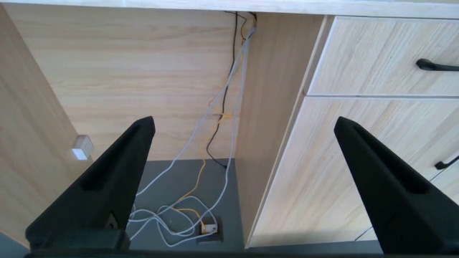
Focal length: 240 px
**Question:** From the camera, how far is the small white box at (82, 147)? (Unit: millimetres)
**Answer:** 1035

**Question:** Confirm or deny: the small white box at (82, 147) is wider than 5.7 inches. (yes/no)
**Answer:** no

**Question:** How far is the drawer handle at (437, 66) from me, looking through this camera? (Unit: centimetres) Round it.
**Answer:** 36

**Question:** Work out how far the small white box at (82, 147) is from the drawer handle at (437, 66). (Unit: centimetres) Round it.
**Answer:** 118

